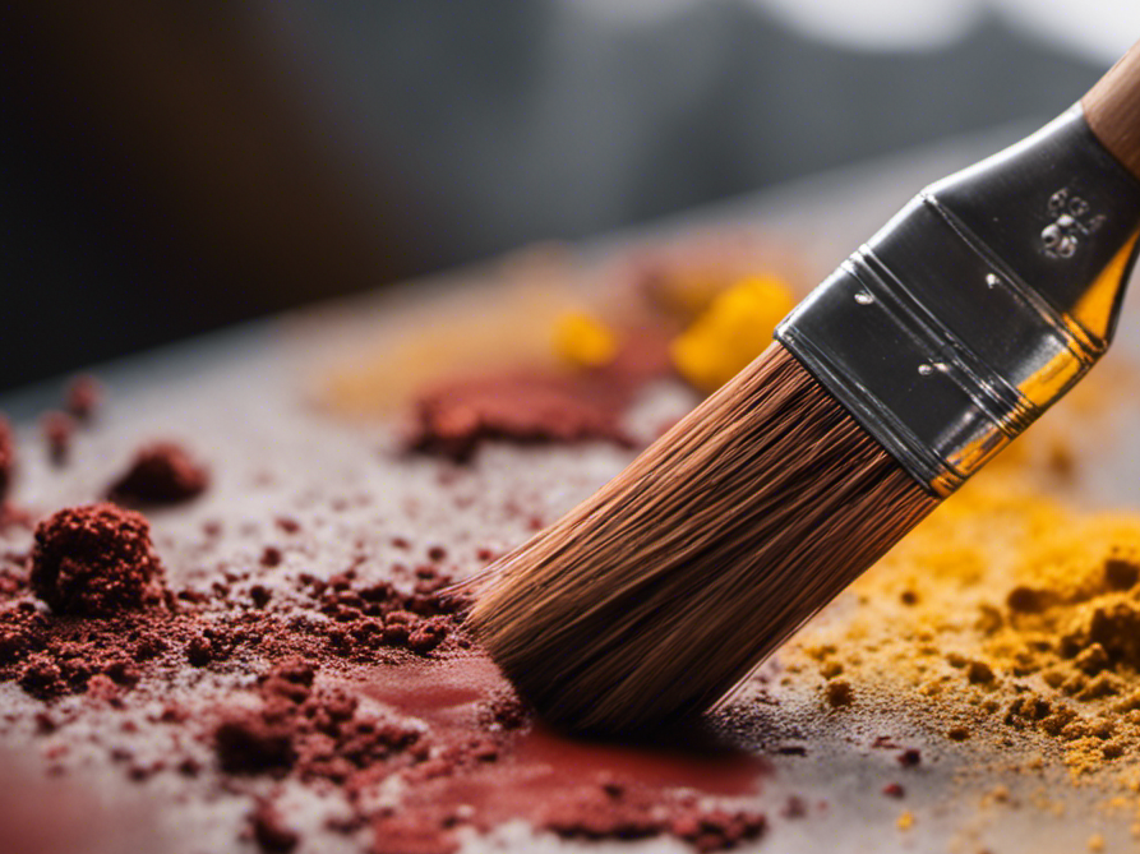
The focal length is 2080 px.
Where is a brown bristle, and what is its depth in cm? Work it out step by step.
Position in the image: (698, 555)
Edges: (518, 684), (867, 434)
Span in the image = √((867 − 518)² + (684 − 434)²) = 429 px
True span ≈ 4.1 cm
Depth = focal length × true span ÷ span in the image = 2080 × 4.1 ÷ 429 = 19.9 cm
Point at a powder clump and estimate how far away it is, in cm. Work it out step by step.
Position in the image: (96, 562)
Edges: (32, 552), (162, 573)
Span in the image = √((162 − 32)² + (573 − 552)²) = 132 px
True span ≈ 1.3 cm
Depth = focal length × true span ÷ span in the image = 2080 × 1.3 ÷ 132 = 20.5 cm
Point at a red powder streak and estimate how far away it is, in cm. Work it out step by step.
Position in the image: (548, 762)
Edges: (351, 687), (756, 789)
Span in the image = √((756 − 351)² + (789 − 687)²) = 418 px
True span ≈ 3.9 cm
Depth = focal length × true span ÷ span in the image = 2080 × 3.9 ÷ 418 = 19.4 cm
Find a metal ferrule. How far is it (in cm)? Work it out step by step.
Position in the image: (981, 300)
Edges: (855, 418), (1118, 164)
Span in the image = √((1118 − 855)² + (418 − 164)²) = 366 px
True span ≈ 3.4 cm
Depth = focal length × true span ÷ span in the image = 2080 × 3.4 ÷ 366 = 19.3 cm
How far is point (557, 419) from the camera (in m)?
0.262
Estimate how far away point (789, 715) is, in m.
0.205
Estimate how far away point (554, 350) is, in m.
0.289
